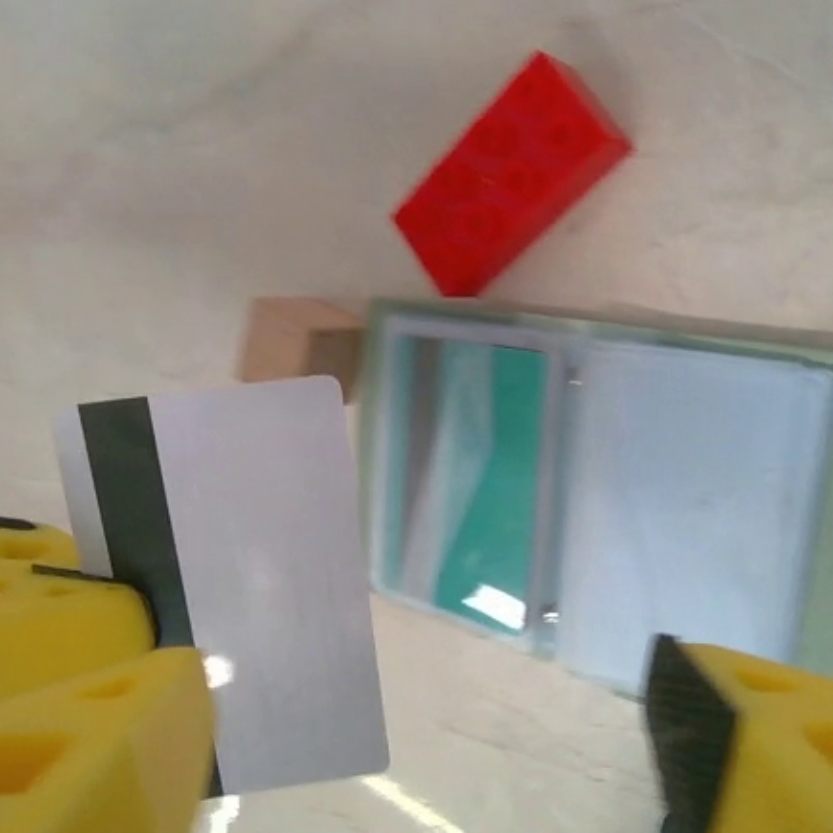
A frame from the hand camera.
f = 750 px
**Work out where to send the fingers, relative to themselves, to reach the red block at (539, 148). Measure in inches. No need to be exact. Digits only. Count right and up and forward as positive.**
[1, 2, 5]

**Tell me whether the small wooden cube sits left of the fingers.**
Yes

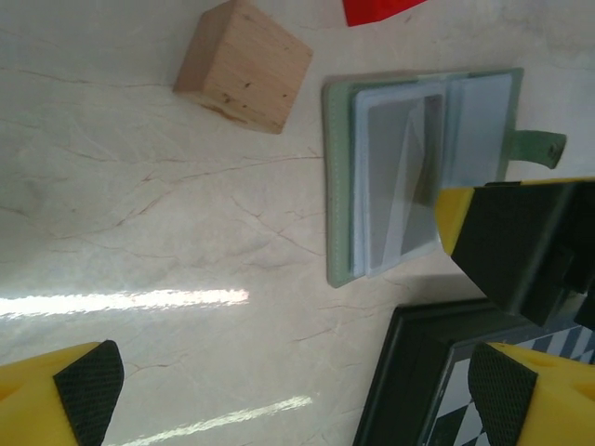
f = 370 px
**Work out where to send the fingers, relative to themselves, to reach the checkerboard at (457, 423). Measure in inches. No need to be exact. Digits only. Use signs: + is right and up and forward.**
[5, -6, 4]

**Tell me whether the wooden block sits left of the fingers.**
Yes

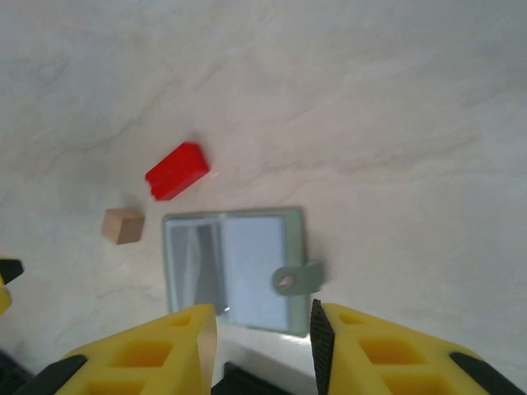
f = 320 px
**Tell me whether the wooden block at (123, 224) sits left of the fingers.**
Yes

